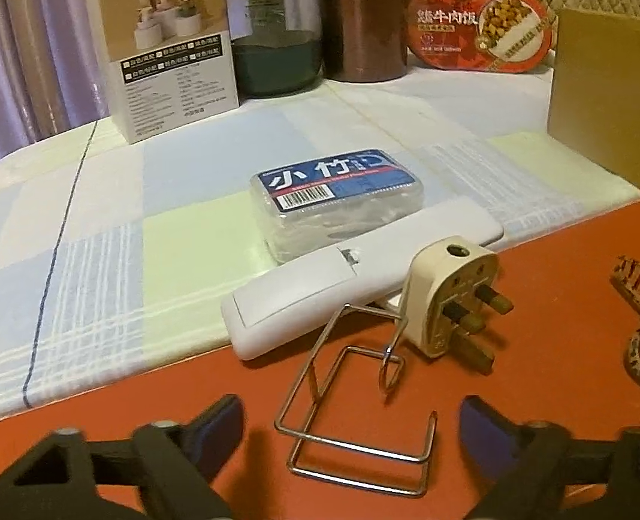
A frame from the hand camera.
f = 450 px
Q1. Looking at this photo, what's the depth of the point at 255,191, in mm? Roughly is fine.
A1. About 237 mm from the camera.

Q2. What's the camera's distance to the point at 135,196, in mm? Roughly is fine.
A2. It's 339 mm away.

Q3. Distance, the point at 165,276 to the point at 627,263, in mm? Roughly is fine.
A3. Somewhere around 274 mm.

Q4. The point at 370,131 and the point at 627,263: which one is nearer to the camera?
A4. That's the point at 627,263.

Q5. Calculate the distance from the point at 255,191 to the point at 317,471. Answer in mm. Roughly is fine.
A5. Looks like 145 mm.

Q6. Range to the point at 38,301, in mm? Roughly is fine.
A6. About 249 mm.

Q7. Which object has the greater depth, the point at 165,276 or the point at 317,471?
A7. I think the point at 165,276.

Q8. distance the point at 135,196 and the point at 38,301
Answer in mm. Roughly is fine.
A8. Around 122 mm.

